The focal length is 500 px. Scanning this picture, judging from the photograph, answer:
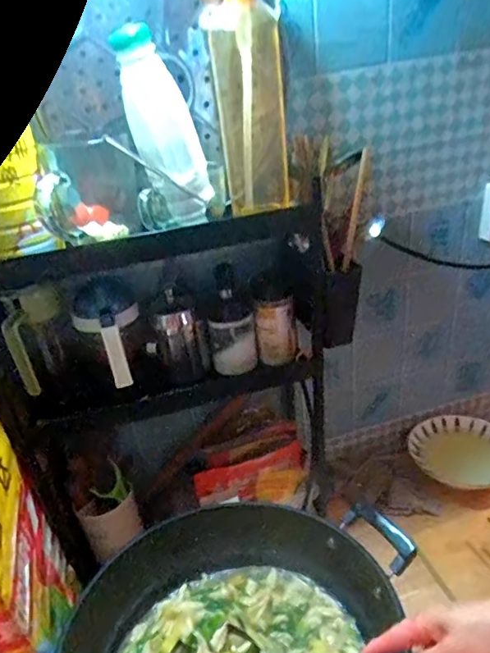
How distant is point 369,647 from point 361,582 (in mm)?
149

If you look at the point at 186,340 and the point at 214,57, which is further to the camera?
the point at 186,340

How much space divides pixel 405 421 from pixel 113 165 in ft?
2.51

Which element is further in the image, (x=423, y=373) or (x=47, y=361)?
(x=423, y=373)

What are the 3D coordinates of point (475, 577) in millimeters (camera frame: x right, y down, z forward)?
(367, 398, 748)

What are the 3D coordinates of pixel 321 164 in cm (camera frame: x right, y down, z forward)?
(11.1, -22.9, 75.9)

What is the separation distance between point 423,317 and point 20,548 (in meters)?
0.77

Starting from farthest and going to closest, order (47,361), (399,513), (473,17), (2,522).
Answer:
(399,513)
(473,17)
(47,361)
(2,522)

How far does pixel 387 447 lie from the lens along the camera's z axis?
1.00 meters

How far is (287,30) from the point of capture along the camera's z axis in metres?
0.70

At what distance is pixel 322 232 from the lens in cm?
69.7

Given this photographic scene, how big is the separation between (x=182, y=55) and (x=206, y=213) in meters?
0.18

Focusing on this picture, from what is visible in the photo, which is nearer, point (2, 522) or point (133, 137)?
point (2, 522)

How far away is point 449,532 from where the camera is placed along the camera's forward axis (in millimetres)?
834

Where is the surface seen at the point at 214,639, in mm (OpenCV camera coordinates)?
(-34, 346, 519)

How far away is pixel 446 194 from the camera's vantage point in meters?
0.86

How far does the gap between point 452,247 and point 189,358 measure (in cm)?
54.2

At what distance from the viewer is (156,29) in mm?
618

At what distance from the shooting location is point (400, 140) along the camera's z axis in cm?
80.9

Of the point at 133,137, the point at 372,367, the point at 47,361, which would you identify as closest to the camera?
the point at 133,137

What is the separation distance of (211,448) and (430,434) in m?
0.50

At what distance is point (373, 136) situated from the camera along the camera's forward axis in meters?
0.80

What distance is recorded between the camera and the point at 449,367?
1.06 metres
